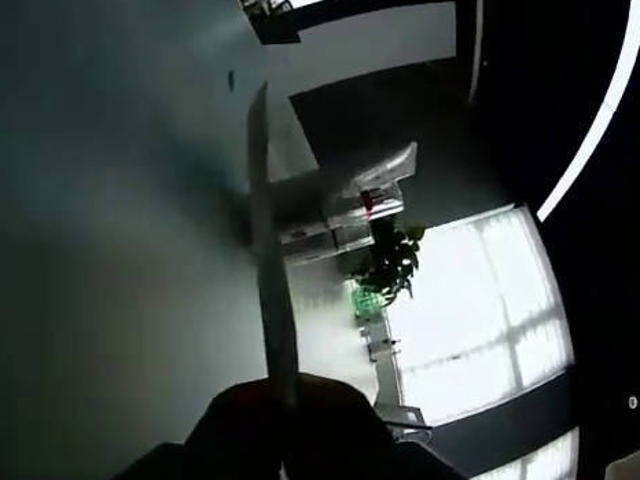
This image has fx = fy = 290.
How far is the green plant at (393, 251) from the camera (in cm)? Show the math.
Real span ≈ 26.9 cm
Edge pixels: (380, 294), (401, 228)
Span in the image = sqrt((401 - 380)^2 + (294 - 228)^2) = 69 px
Depth = focal length * real span / span in the image = 290 * 26.9 / 69 = 113.1 cm
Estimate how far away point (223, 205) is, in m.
0.258
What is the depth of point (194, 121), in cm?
23.8
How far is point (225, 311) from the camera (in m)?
0.212
